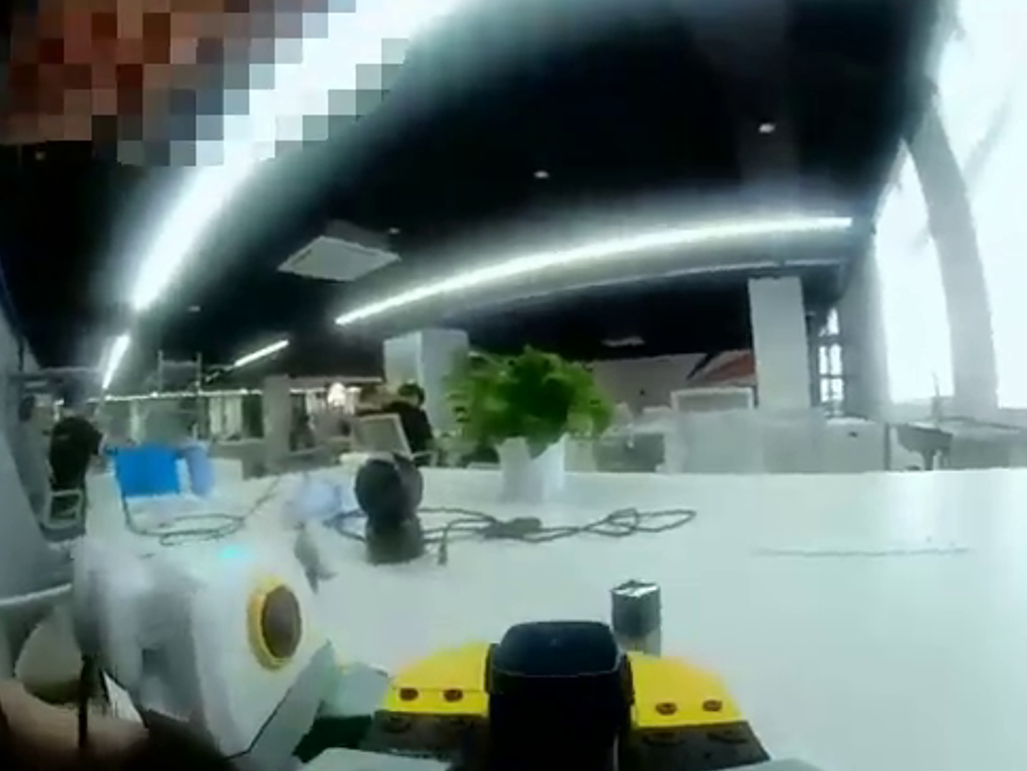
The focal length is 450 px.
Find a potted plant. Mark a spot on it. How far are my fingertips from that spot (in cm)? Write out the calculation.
Where the fingertips would meet: at (615, 621), depth ~ 12.8 cm
Potted plant: at (518, 405), depth ~ 87.9 cm
Forward = object depth - fingertip depth = 87.9 - 12.8 = 75.1 cm
Right of the fingertips ~ -12.7 cm
Down from the fingertips ~ -11.7 cm
Distance = sqrt(forward**2 + right**2 + down**2) = sqrt(75.1**2 + (-12.7)**2 + (-11.7)**2) = 77.1 cm
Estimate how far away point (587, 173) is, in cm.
284.9
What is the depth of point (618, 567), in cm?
51.4
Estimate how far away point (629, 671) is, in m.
0.091
